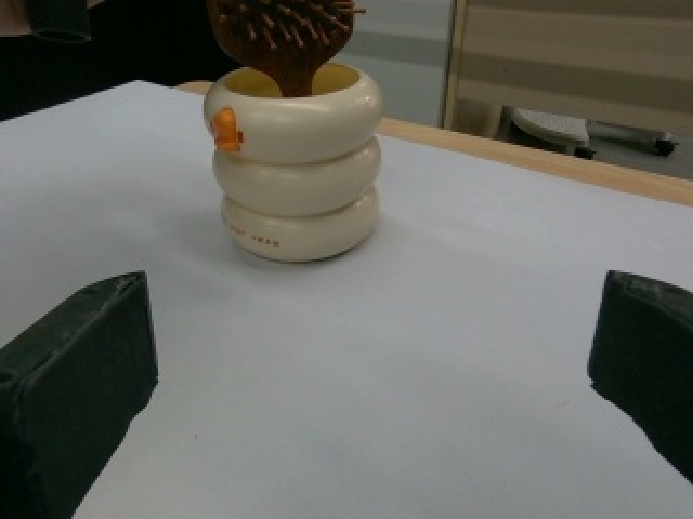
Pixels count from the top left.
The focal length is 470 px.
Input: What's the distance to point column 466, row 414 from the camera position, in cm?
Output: Estimated at 20.3 cm.
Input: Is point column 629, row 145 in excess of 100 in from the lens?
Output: nope
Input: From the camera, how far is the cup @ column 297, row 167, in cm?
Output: Roughly 24.9 cm.
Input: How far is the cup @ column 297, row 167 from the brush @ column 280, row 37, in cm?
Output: 6.5 cm
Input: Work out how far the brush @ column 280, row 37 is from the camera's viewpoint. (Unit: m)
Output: Looks like 0.234 m.
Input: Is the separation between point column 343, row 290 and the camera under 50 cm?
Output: yep
